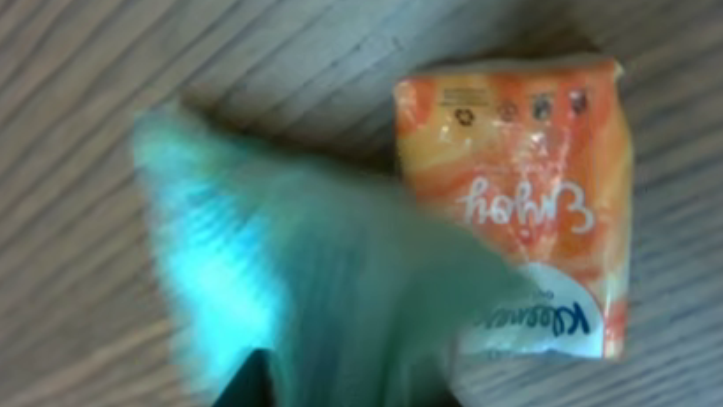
| point x=267, y=367 depth estimate | 8.6 cm. |
| farther of point x=469, y=18 and point x=59, y=217 | Point x=59, y=217. |
| point x=29, y=321–point x=59, y=217 distance | 4.9 cm. |
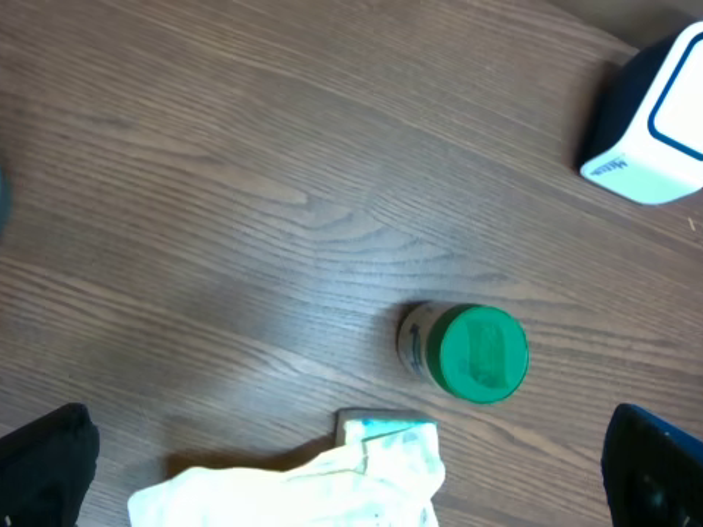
| point x=59, y=82 depth estimate | 34.1 cm. |
| farther of point x=66, y=78 and point x=38, y=447 | Point x=66, y=78. |
| point x=59, y=82–point x=498, y=148 distance | 35.8 cm. |
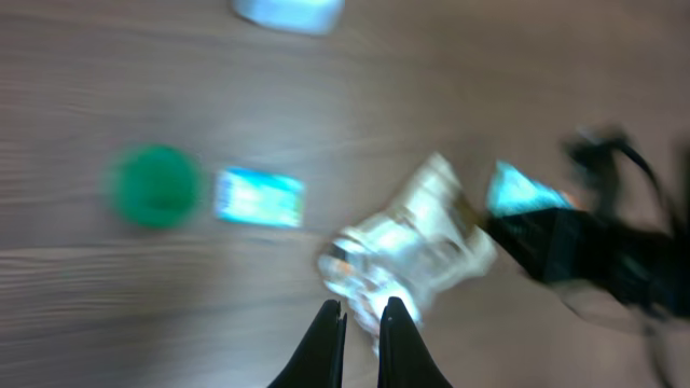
| point x=445, y=191 depth estimate | 46.2 cm. |
| farther of point x=285, y=98 and point x=547, y=229 | Point x=285, y=98. |
| point x=551, y=189–point x=285, y=98 distance | 42.2 cm. |
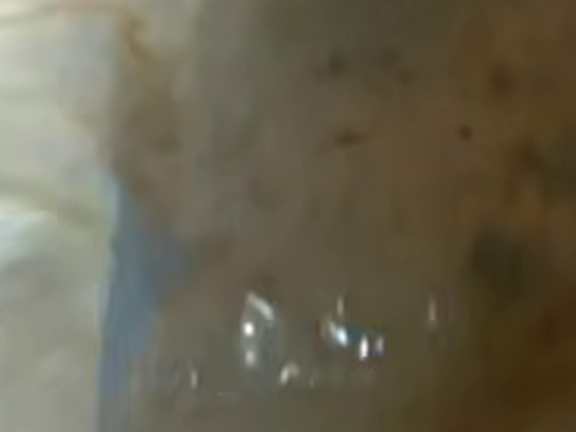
| point x=328, y=156 depth estimate | 15.3 cm. |
| point x=8, y=321–point x=364, y=168 distance | 10.3 cm. |
